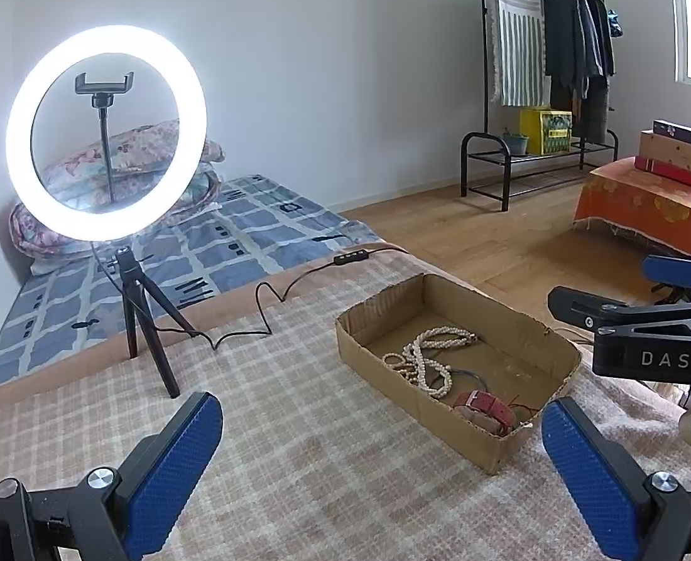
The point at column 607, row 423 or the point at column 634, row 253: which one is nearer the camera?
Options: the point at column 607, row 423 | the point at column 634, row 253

the point at column 607, row 423

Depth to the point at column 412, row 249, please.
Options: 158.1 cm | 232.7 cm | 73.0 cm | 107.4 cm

158.1 cm

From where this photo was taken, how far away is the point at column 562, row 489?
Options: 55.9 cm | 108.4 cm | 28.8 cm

28.8 cm

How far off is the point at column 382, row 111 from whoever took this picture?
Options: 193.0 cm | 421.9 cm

193.0 cm

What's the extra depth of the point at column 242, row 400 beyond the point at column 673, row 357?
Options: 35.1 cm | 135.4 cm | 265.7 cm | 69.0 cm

35.1 cm

